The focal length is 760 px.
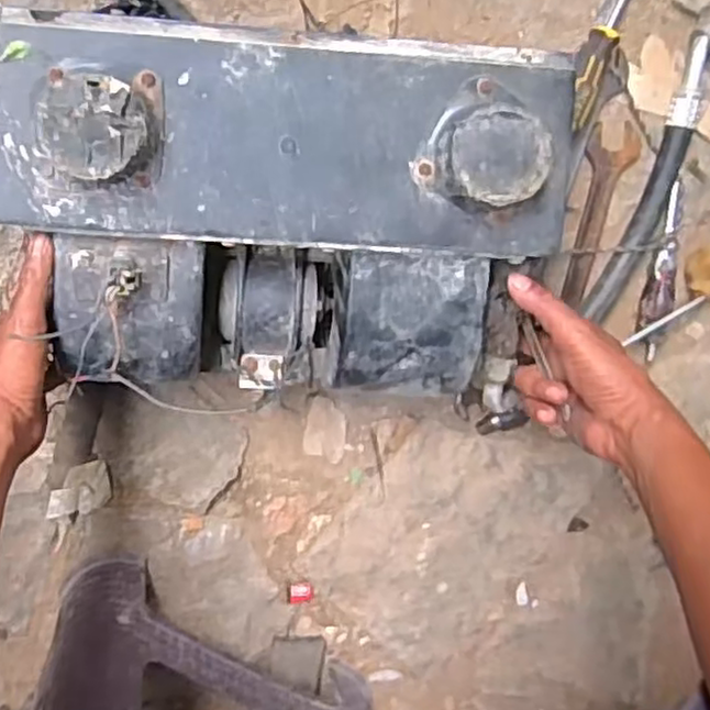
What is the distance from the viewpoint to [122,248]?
0.50m

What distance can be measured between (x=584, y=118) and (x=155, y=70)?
1.307 ft

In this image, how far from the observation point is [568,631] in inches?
32.78

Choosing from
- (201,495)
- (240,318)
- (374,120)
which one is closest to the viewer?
(374,120)

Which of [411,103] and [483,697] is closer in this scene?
[411,103]

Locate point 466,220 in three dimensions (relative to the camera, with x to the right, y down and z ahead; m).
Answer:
(0.076, -0.094, 0.528)

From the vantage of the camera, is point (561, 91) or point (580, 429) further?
point (580, 429)

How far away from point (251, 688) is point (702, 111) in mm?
646

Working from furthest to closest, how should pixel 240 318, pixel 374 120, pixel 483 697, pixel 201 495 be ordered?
1. pixel 483 697
2. pixel 201 495
3. pixel 240 318
4. pixel 374 120

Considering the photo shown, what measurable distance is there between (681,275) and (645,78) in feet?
0.64

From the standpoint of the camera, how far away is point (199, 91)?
1.545 ft

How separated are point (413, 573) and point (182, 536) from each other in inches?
8.68

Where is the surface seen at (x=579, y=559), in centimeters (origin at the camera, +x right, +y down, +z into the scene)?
(21.4, 19.3, 80.6)

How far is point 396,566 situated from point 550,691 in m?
0.23

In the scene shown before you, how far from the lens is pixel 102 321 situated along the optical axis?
0.51 meters

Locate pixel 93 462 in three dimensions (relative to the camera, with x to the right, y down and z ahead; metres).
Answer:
(-0.237, 0.096, 0.685)

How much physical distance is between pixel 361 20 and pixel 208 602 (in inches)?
21.60

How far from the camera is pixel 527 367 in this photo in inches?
24.08

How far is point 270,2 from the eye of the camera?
2.040 ft

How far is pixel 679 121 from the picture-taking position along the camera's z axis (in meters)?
0.69

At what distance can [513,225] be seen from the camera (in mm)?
536

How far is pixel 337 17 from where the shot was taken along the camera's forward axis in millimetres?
640
